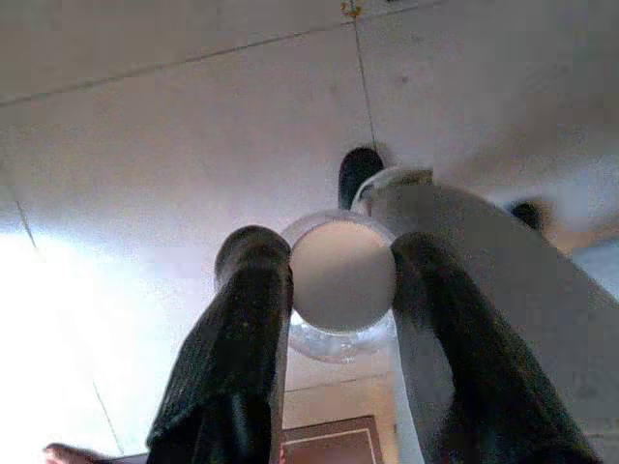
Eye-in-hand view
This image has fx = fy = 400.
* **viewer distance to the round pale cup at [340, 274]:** 0.096 metres
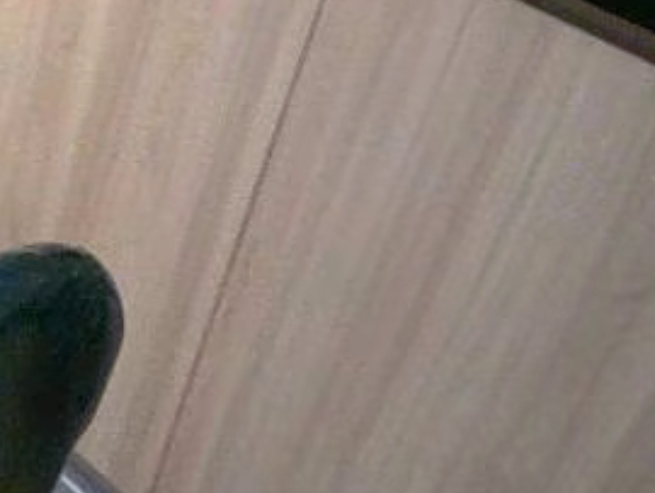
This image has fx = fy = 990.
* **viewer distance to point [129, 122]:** 0.929 metres
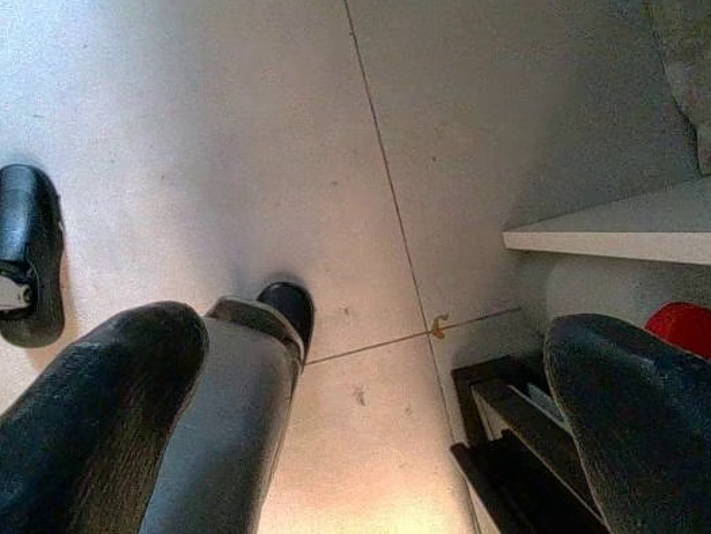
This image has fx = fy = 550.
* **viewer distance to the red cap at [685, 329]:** 0.371 metres
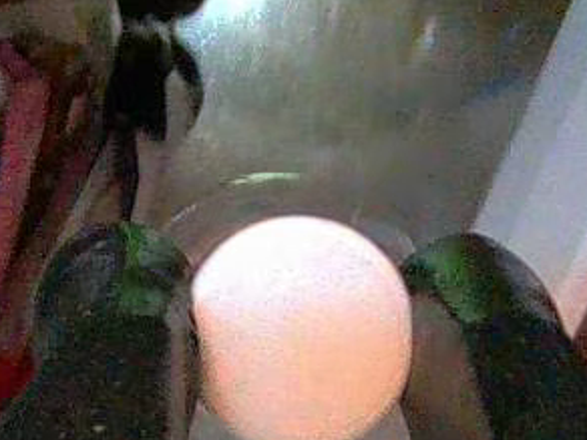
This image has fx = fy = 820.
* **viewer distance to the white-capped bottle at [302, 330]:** 0.092 metres
